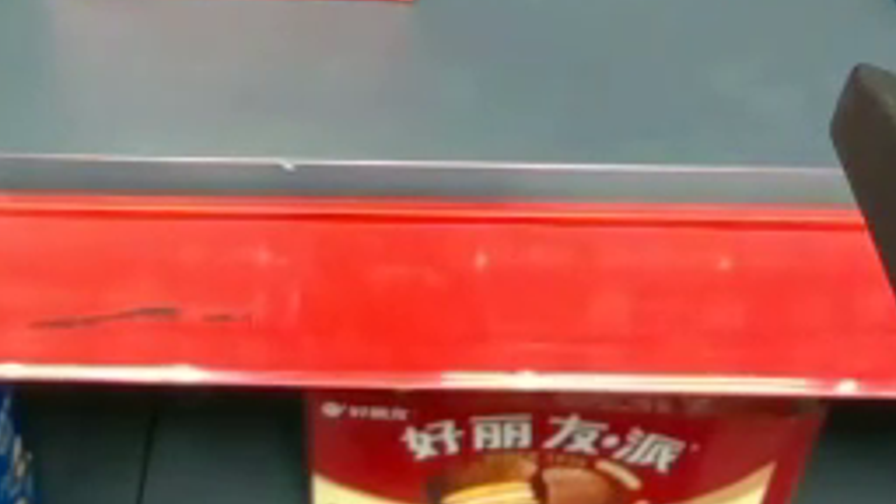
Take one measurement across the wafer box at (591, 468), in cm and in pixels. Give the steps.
Real size ≈ 25.4 cm
Edges: (311, 458), (800, 476)
Size in the image = √((800 - 311)² + (476 - 458)²) = 489 px
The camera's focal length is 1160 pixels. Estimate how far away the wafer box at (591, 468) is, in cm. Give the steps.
Depth = focal length × real size / size in the image = 1160 × 25.4 / 489 = 60.3 cm
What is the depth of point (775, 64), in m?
0.28
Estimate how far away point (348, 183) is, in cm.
24.2
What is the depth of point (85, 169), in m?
0.24
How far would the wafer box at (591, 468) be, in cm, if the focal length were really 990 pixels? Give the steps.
Depth = focal length × real size / size in the image = 990 × 25.4 / 489 = 51.4 cm
